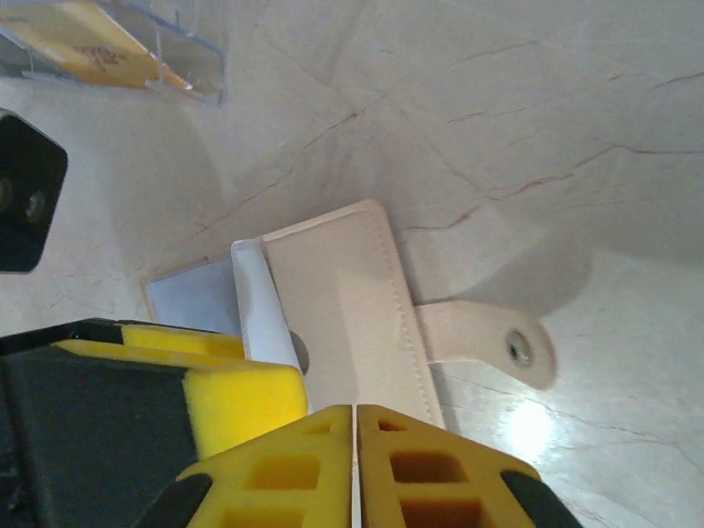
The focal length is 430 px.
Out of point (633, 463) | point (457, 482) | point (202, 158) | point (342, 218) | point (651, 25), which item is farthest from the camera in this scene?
point (202, 158)

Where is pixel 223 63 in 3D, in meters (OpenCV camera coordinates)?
(-0.052, -0.086, 0.182)

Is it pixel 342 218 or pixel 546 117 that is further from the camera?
pixel 342 218

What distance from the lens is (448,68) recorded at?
0.442 feet

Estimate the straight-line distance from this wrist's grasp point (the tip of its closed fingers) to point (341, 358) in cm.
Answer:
8.9

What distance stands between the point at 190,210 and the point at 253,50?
0.082 meters

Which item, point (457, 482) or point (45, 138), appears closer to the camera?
point (457, 482)

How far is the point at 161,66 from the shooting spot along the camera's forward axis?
0.169 meters

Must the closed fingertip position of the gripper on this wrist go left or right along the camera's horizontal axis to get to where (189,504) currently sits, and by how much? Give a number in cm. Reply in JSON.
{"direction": "left", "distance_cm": 2.2}

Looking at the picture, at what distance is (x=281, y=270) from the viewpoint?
0.621 ft

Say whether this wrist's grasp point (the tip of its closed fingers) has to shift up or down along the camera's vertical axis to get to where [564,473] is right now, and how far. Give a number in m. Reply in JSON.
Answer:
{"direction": "down", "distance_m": 0.034}

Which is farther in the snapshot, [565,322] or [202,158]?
[202,158]

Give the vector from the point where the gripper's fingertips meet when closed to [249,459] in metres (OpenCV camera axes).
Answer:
(-0.017, -0.004, -0.024)

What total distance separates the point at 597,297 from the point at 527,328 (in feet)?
0.075

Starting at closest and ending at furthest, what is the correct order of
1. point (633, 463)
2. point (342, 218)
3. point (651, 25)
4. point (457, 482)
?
point (457, 482) → point (651, 25) → point (633, 463) → point (342, 218)

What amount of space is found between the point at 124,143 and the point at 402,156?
0.163 m

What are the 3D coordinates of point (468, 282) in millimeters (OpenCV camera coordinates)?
(41, 6, 146)

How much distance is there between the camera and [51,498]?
8.9cm

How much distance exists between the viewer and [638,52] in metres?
0.109

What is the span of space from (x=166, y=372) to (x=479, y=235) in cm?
10.0

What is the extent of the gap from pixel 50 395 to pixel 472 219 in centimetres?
12.2

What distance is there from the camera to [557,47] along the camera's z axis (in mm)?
118

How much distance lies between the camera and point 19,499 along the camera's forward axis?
91 mm

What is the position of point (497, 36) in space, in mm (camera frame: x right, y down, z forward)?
(44, -67, 125)

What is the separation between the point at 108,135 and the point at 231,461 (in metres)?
0.228

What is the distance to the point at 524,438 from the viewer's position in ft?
0.481

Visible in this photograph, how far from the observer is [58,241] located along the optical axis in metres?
0.292
